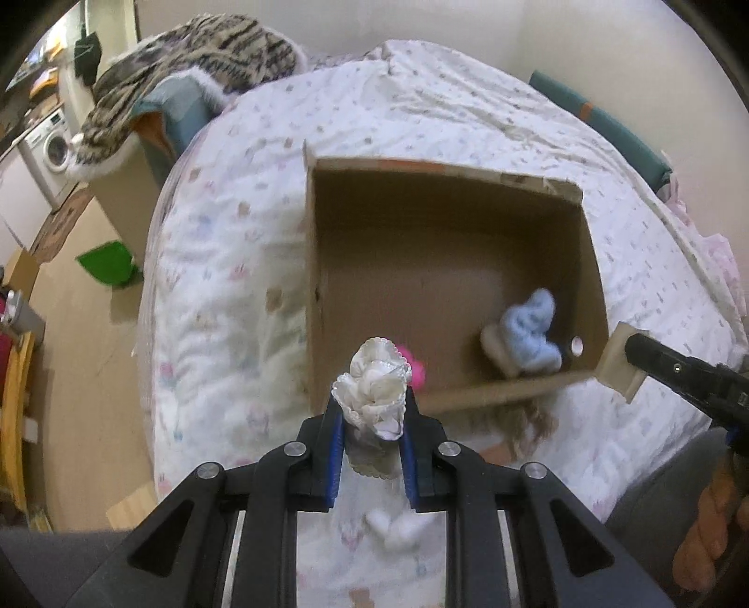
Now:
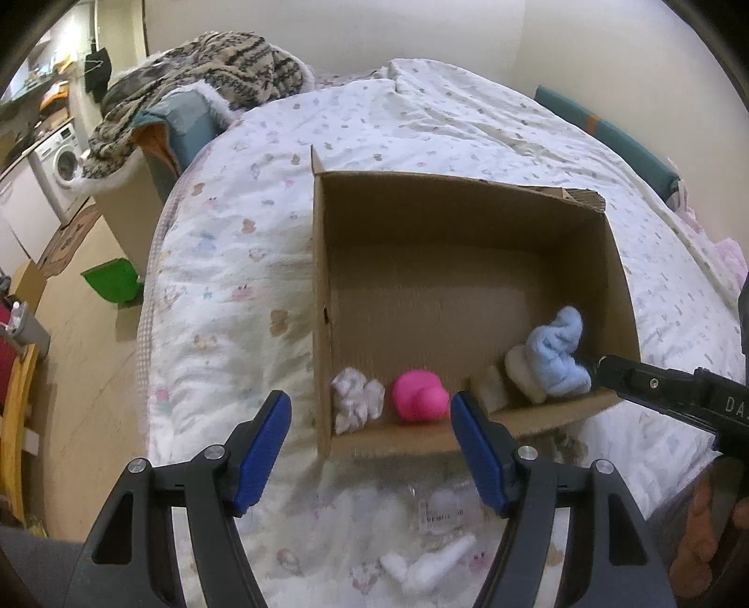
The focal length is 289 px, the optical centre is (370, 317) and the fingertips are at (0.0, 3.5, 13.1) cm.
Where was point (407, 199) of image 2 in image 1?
[393, 188]
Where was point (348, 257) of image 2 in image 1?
[337, 240]
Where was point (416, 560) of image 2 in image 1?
[397, 517]
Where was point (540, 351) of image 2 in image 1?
[513, 329]
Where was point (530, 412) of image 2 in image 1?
[502, 384]
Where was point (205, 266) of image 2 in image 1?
[203, 248]
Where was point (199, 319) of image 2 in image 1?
[199, 299]
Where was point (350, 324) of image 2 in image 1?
[339, 301]
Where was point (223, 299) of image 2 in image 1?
[221, 279]
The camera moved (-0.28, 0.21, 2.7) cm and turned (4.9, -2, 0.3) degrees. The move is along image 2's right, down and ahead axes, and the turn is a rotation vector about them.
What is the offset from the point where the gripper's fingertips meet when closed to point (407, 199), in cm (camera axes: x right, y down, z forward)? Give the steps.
Same point in image 1: (393, 188)
Lens distortion: too large to triangulate
Depth ≈ 21.4 cm
Right of the camera ≈ 2.9 cm
Down from the camera ≈ -9.4 cm
From the fingertips = (right, down, depth) - fingertips = (2.9, -9.4, 21.4) - (0.0, 3.5, 13.1) = (2.9, -12.9, 8.3) cm
Between the fingers? no
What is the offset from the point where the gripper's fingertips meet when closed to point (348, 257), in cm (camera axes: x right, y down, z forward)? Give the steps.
Same point in image 1: (337, 240)
Lens distortion: small
With the camera's turn undone = (337, 240) rotated by (-4.9, 2, -0.3) degrees = (347, 266)
Parallax in y = 266 - 257 = 9 px, too small to triangulate
Depth ≈ 27.9 cm
Right of the camera = (x - centre x) × depth / focal length = (348 - 370) × 27.9 / 289 = -2.1 cm
Down from the camera = (y - centre y) × depth / focal length = (257 - 317) × 27.9 / 289 = -5.8 cm
From the fingertips = (right, down, depth) - fingertips = (-2.1, -5.8, 27.9) - (0.0, 3.5, 13.1) = (-2.1, -9.3, 14.8) cm
Between the fingers? no
